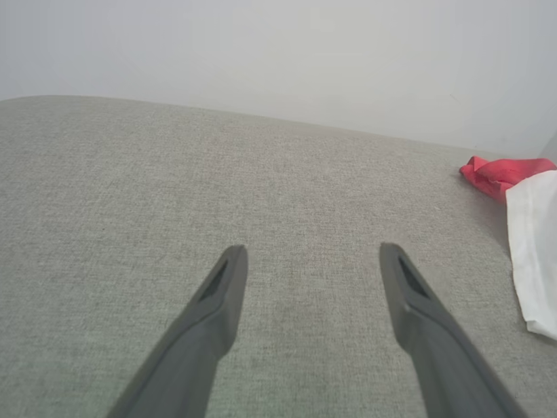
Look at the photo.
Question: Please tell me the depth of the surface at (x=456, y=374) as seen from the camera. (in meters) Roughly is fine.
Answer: 0.06 m

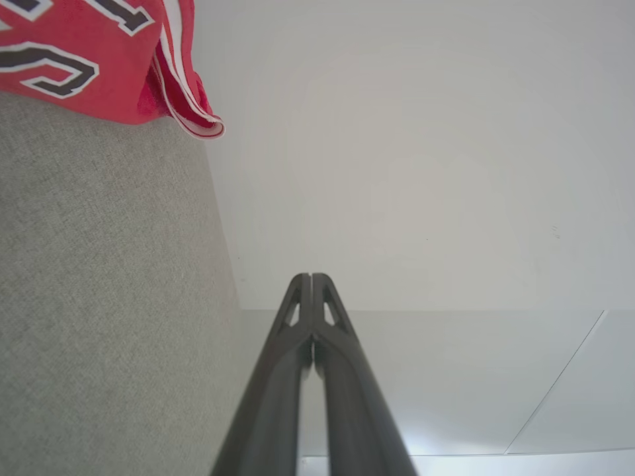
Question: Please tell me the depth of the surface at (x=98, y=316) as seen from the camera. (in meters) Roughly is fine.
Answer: 0.18 m

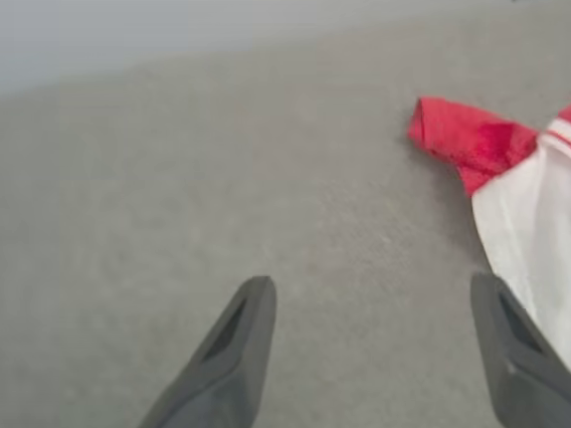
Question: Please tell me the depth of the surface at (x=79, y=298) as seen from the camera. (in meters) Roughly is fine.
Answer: 0.25 m

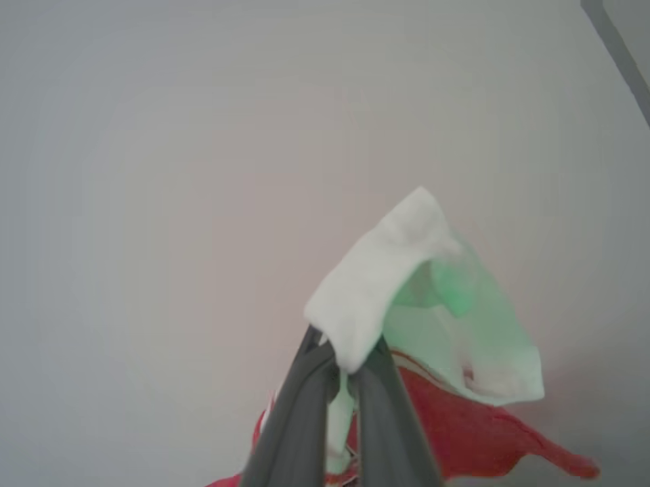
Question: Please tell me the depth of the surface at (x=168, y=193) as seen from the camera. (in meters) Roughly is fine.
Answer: 0.40 m

